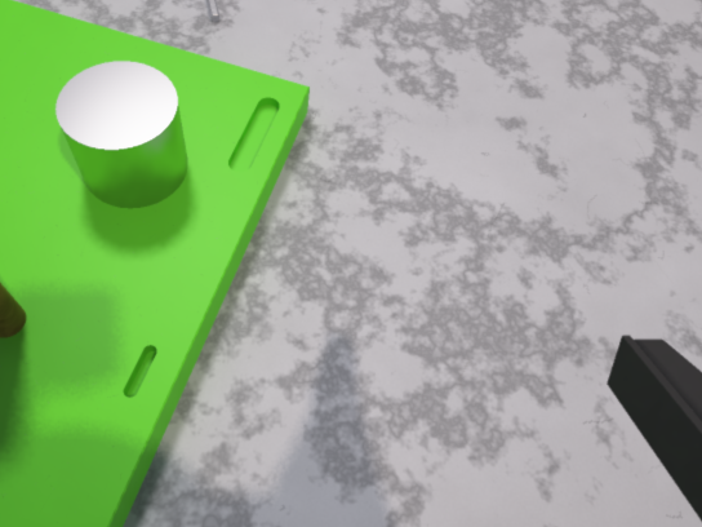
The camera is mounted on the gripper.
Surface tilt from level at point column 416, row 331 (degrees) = 0
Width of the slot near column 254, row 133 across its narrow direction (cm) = 0.9
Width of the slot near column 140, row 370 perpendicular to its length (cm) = 0.5
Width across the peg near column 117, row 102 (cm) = 4.0
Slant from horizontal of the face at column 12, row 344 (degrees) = 1
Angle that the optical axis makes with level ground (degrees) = 60
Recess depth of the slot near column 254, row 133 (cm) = 0.4
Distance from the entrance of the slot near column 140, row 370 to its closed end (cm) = 0.6
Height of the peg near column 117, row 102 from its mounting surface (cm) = 3.4
